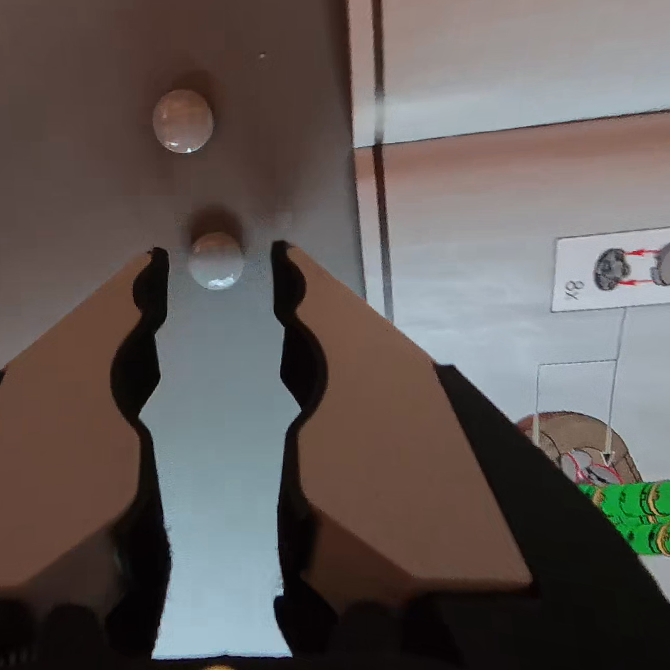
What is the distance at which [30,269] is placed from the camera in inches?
6.19

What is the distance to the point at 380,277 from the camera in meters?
0.161

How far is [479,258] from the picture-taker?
160 millimetres

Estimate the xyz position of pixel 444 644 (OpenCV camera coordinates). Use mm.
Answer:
(10, 32, 65)

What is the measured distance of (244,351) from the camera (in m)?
0.170

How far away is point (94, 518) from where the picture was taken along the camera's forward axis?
0.067 metres

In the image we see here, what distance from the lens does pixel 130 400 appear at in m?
0.100

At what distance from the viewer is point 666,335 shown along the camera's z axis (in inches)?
6.71

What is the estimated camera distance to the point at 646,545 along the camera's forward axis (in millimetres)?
198

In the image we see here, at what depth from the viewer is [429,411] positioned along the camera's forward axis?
91mm

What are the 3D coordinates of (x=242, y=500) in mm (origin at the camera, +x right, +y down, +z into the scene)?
(-32, 54, 189)
